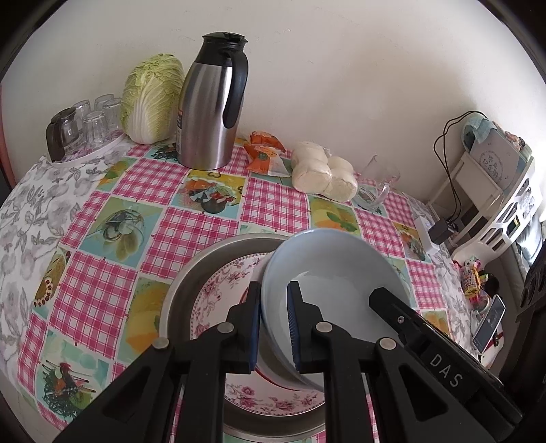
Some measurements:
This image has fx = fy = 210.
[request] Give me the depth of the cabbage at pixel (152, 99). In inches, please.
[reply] Estimated at 11.6 in.
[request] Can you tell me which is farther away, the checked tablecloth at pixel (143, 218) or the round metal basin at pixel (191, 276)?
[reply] My answer is the checked tablecloth.
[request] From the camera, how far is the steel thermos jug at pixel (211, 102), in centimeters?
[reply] Maybe 29.5 cm.
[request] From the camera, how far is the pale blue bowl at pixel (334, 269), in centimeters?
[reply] Somewhere near 15.9 cm.
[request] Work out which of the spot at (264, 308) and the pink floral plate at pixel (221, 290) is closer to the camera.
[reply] Should be the spot at (264, 308).
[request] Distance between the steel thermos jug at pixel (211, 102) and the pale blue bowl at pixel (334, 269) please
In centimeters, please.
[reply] Best guess: 32.5 cm.
